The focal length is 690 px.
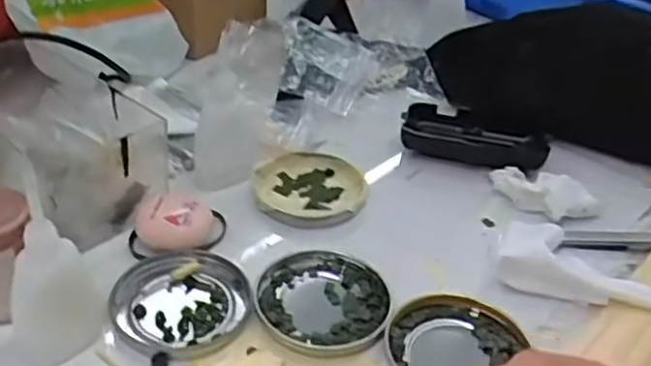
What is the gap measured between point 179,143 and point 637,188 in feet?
1.14

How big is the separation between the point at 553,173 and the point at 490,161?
0.159 ft

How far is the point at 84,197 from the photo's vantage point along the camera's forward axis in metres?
0.45

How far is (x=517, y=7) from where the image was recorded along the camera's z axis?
752mm

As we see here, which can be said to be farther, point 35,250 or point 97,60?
point 97,60

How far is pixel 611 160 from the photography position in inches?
22.26

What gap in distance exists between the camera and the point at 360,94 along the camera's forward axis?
0.62 metres

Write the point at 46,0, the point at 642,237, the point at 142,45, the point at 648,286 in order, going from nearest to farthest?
the point at 648,286
the point at 642,237
the point at 46,0
the point at 142,45

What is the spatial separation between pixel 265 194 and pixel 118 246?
115mm

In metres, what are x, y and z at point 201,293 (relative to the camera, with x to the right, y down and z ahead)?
(-0.075, 0.066, 0.409)

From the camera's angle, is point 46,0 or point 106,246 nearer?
point 106,246

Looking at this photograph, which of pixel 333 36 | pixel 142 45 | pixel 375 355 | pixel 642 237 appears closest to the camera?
pixel 375 355

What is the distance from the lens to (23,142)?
1.405 ft

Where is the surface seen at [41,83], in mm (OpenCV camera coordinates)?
(-226, -79, 535)

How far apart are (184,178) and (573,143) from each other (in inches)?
12.23

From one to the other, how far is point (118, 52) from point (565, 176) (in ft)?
1.23

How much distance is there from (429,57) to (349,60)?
0.08 metres

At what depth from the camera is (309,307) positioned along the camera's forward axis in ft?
1.34

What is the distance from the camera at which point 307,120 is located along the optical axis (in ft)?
1.90

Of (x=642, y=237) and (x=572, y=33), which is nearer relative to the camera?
(x=642, y=237)

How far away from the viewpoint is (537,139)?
550mm

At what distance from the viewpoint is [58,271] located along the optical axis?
0.34 metres

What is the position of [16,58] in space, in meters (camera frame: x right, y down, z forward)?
(-0.242, -0.098, 0.526)
